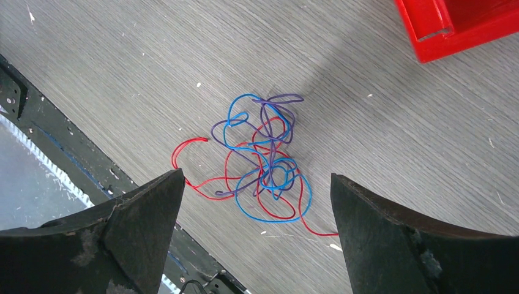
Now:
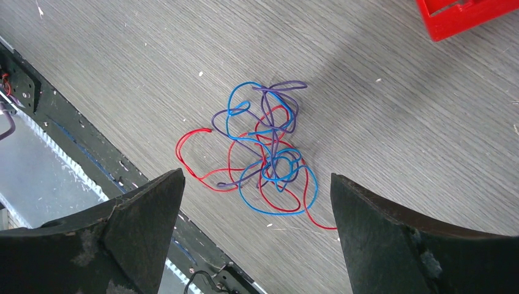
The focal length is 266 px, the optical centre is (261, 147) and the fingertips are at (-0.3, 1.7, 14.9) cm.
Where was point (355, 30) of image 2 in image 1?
[349, 49]
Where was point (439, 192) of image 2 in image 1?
[424, 199]
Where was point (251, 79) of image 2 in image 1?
[249, 91]
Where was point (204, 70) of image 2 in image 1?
[202, 81]
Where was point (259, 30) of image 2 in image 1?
[258, 45]
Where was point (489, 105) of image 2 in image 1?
[467, 121]
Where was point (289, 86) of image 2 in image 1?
[287, 99]
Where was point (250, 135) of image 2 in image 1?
[248, 145]
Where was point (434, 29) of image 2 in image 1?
[422, 52]
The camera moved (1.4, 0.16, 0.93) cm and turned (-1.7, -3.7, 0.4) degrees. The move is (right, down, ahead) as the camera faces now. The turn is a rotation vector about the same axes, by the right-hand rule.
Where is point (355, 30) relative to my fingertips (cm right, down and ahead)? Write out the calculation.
Match in image 1: (349, 49)
Lens distortion: small
Without the rotation = (349, 49) rotated by (1.7, 3.7, -0.4) degrees = (369, 37)
Parallax in x = 369 - 355 = 14 px
Pixels from centre = 369 - 261 = 108 px
Depth = (focal length * move right - pixels from centre * move ahead) / parallax = (266 * 1.4 - 108 * 0.93) / 14 = (372.4 - 100.44) / 14 = 271.96 / 14 = 19.4 cm
Right of the camera ~ 7.0 cm
Down from the camera ~ -8.6 cm
Offset = (right, down, depth) - fingertips = (7.0, -8.6, 19.4) - (-0.3, 1.7, 14.9) = (7.3, -10.3, 4.5) cm
Would closing now pinch that exact spot? no
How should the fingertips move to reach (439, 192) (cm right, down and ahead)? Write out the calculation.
Match in image 1: (424, 199)
Lens distortion: small
Without the rotation = (424, 199) rotated by (1.7, 3.7, -0.4) degrees = (448, 192)
Parallax in x = 448 - 439 = 9 px, too small to triangulate
Depth by eye ~ 21.6 cm
Right of the camera ~ 14.7 cm
Down from the camera ~ 3.6 cm
Offset = (right, down, depth) - fingertips = (14.7, 3.6, 21.6) - (-0.3, 1.7, 14.9) = (15.0, 1.9, 6.7) cm
Would closing now pinch that exact spot? no
